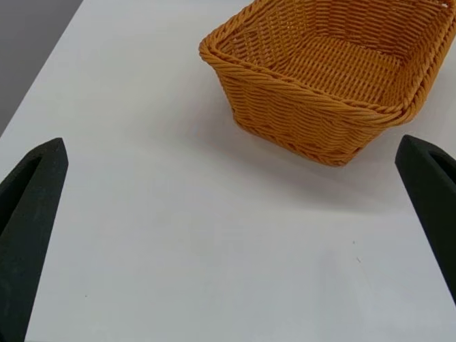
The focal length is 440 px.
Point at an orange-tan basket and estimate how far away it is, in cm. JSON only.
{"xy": [325, 56], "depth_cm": 54.8}
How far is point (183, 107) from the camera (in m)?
0.474
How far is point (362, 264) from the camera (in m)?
0.342
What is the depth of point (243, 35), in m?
0.440
